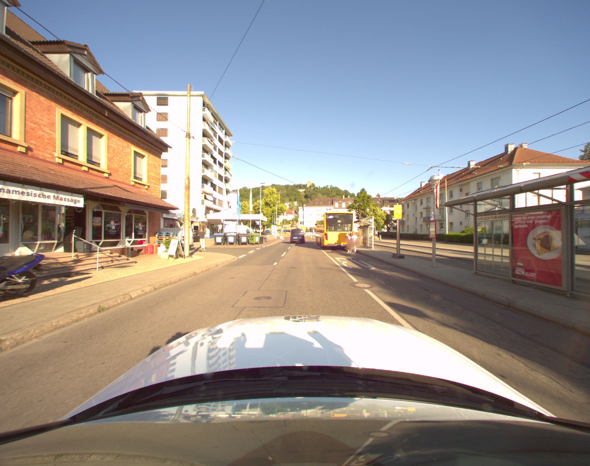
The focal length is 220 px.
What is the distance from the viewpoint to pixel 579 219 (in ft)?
59.9

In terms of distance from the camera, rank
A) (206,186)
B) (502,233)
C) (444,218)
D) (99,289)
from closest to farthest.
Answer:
1. (99,289)
2. (502,233)
3. (206,186)
4. (444,218)

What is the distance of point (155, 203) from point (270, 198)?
48414 millimetres

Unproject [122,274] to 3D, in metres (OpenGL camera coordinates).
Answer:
(-6.30, -1.49, -7.86)

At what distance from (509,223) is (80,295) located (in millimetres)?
11225

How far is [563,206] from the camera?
4.94 metres

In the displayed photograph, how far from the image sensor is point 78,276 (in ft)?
24.2

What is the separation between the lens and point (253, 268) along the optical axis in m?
9.79

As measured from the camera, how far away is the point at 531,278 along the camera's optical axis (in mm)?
5604

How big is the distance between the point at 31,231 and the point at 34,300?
580 cm

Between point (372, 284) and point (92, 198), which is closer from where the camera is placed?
point (372, 284)

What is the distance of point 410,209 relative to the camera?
185 ft

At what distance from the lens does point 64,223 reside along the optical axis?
937 cm

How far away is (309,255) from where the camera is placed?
14.9 metres

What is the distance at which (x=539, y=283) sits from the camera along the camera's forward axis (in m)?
5.39

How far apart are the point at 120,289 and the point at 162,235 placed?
421 inches

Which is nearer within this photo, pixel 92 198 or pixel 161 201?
pixel 92 198

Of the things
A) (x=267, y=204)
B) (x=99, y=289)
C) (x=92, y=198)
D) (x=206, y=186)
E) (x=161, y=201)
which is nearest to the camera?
(x=99, y=289)

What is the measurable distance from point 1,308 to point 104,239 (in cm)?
825

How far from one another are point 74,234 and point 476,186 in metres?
45.9

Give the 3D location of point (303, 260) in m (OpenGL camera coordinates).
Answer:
(0.23, -1.59, -12.40)

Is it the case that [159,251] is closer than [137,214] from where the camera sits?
No

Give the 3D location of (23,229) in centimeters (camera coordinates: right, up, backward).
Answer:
(-1002, 6, -803)
